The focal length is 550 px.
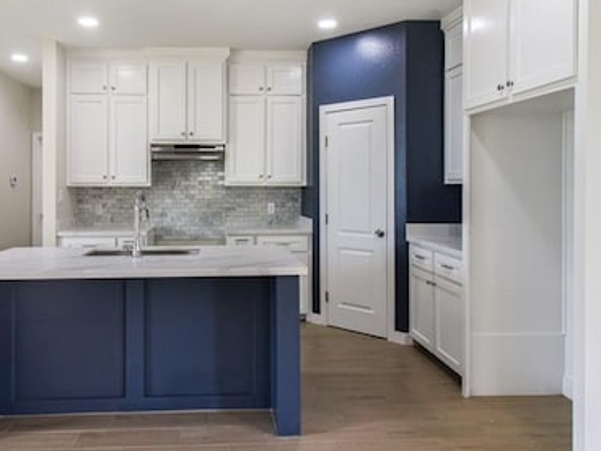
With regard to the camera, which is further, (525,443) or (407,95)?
(407,95)

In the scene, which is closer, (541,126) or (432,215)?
(541,126)

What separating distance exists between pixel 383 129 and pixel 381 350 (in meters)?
1.82

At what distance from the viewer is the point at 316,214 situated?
5.23 meters

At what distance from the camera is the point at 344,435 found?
2.82 meters

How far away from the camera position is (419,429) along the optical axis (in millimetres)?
2945

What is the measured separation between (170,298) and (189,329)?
0.20 metres

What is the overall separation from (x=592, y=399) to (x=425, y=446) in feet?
2.58

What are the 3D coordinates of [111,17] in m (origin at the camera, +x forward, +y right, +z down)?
(4.23, -1.49, -1.64)

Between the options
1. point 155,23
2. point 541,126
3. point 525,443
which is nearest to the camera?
point 525,443

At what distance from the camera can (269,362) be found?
3.06 metres

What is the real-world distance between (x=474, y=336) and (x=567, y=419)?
0.64 m

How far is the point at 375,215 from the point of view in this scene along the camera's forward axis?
4.77 m

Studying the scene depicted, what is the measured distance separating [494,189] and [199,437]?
222 centimetres

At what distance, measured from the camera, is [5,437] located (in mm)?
2629

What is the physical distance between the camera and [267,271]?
2.66 meters

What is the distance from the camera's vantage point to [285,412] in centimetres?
278

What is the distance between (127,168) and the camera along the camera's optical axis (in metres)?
5.27

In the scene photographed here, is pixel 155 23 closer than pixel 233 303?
No

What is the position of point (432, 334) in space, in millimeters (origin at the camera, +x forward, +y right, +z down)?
(4130, 947, 798)

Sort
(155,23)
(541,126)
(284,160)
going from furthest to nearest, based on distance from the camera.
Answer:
(284,160)
(155,23)
(541,126)

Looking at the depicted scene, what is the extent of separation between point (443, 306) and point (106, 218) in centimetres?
348

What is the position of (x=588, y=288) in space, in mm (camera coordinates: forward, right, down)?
(2306, 1127, 253)
